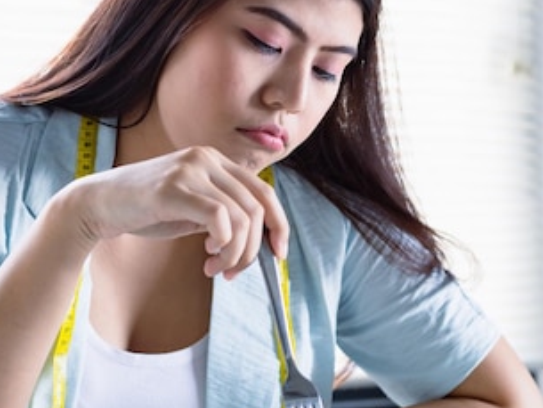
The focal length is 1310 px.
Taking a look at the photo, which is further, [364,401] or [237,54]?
[364,401]

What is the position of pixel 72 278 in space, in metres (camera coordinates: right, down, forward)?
(-0.17, 0.06, 1.13)

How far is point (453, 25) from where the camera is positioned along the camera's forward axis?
2.83 meters

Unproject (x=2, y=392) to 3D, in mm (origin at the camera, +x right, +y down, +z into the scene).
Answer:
(-233, 164, 1147)

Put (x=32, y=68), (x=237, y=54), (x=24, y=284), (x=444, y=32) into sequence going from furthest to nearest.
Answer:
(x=444, y=32)
(x=32, y=68)
(x=237, y=54)
(x=24, y=284)

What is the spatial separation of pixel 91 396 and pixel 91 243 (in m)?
0.35

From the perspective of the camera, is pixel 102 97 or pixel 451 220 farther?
pixel 451 220

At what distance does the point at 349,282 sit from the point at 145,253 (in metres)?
0.26

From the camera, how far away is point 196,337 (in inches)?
58.9

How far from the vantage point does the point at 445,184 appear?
279cm

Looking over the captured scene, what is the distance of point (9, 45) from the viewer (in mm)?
2363

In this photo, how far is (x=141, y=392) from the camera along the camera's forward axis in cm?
143

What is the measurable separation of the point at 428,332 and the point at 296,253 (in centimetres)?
18

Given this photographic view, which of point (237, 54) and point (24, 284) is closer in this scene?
point (24, 284)

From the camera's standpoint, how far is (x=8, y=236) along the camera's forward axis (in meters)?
1.40

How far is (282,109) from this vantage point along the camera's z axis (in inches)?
53.9

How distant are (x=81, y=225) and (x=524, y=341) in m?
1.93

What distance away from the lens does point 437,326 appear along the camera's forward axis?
61.4 inches

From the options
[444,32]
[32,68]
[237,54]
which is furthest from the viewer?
[444,32]

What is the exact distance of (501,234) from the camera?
285 cm

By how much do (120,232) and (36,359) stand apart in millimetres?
144

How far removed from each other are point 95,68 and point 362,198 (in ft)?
1.21

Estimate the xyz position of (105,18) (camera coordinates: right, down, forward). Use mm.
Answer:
(-190, -213, 1514)
